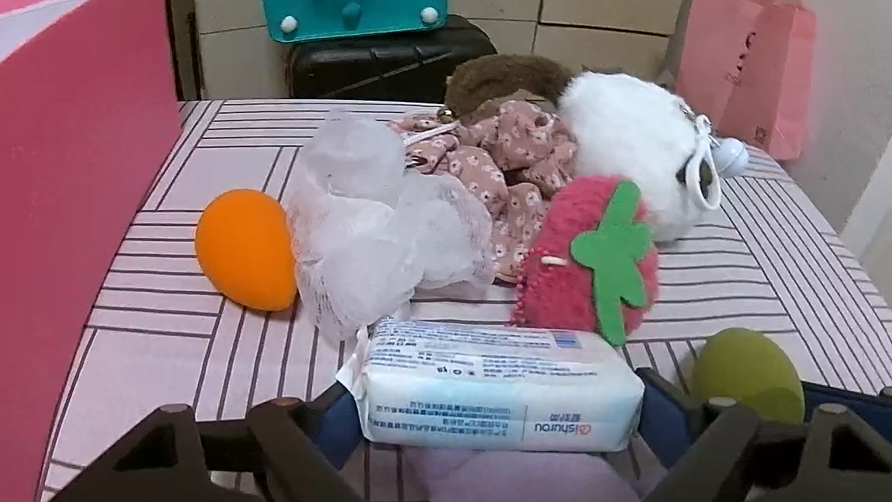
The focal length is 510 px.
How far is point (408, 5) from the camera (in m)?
0.734
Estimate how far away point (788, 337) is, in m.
0.207
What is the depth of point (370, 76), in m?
0.759
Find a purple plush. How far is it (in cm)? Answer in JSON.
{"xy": [494, 478], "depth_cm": 12.1}
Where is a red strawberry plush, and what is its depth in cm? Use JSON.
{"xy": [589, 268], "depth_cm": 16.6}
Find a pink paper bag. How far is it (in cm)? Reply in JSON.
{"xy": [745, 66], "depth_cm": 76.9}
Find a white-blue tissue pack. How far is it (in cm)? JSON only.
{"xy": [449, 385], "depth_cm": 12.4}
